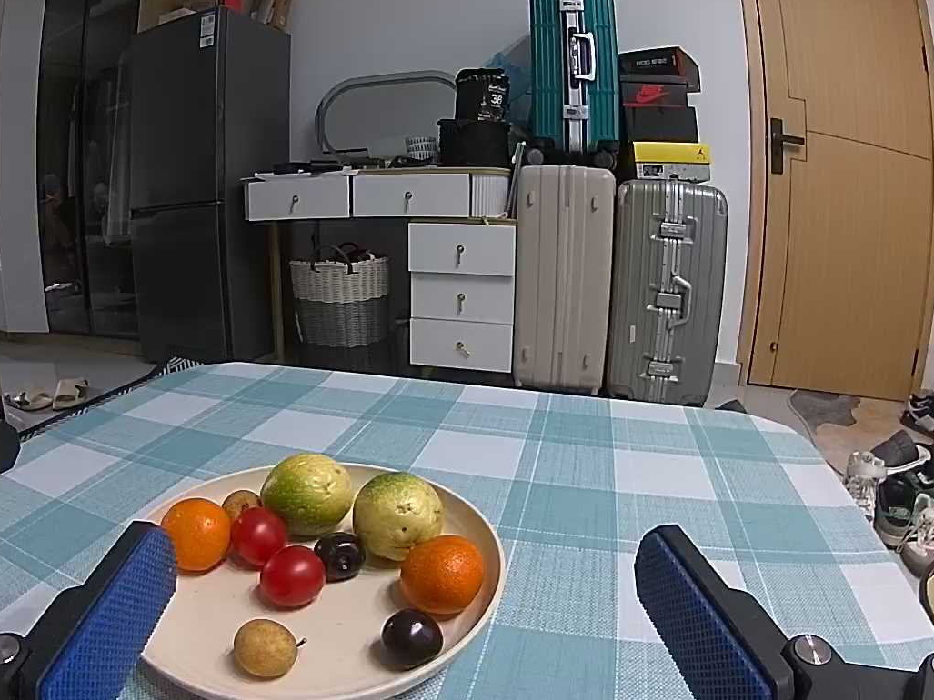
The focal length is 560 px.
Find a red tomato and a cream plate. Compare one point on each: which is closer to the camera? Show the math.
Red tomato: pixel (291, 578), depth ≈ 24.7 cm
Cream plate: pixel (342, 672), depth ≈ 21.5 cm
Comparison: 21.5 < 24.7
Answer: cream plate
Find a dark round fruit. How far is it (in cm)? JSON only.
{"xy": [413, 639], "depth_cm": 21.2}
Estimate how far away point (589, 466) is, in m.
0.40
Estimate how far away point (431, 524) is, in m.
0.28
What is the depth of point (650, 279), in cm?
150.3
